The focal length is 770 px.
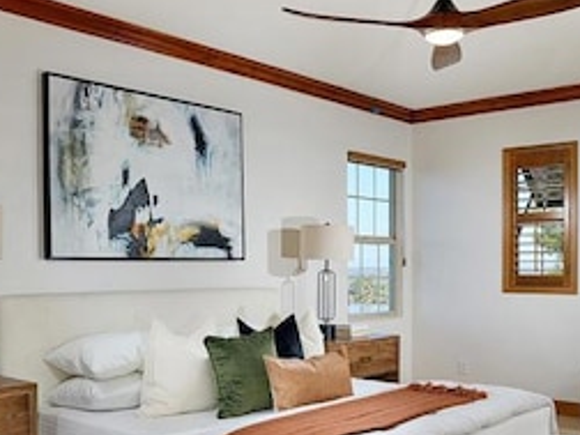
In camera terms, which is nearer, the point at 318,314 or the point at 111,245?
the point at 111,245

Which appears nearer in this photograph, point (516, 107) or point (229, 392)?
point (229, 392)

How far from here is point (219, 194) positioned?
514 cm

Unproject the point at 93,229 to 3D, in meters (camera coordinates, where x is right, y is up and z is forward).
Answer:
(-1.11, -0.07, 4.37)

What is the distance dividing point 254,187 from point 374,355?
5.14 ft

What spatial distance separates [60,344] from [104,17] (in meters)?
1.86

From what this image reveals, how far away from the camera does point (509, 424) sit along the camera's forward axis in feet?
11.6

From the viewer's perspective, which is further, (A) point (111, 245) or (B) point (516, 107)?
(B) point (516, 107)

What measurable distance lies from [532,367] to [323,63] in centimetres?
301

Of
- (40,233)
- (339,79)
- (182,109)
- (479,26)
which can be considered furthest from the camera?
(339,79)

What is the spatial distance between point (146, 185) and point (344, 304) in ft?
7.36

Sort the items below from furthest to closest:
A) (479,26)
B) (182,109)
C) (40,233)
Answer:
(182,109) > (40,233) > (479,26)

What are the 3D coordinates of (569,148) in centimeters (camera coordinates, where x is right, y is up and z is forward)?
(224, 54, 619)

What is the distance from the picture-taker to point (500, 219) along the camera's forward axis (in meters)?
6.53

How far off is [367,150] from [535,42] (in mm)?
1916

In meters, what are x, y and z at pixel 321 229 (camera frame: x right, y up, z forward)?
(0.22, -0.09, 5.45)

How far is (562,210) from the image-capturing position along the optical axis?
6.23 metres

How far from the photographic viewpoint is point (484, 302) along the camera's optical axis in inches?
258

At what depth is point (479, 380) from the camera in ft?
21.4

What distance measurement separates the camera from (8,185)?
4042mm

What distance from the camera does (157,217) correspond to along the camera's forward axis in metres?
4.73

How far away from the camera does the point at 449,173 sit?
685 centimetres

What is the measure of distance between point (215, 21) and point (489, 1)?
60.8 inches
